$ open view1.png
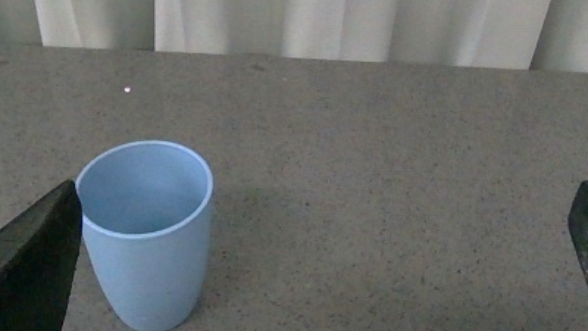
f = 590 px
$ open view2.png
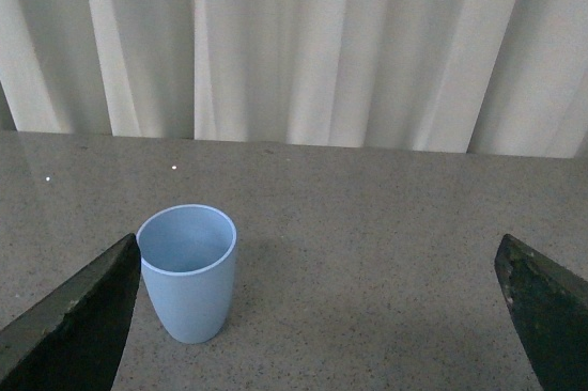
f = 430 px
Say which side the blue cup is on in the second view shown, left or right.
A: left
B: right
A
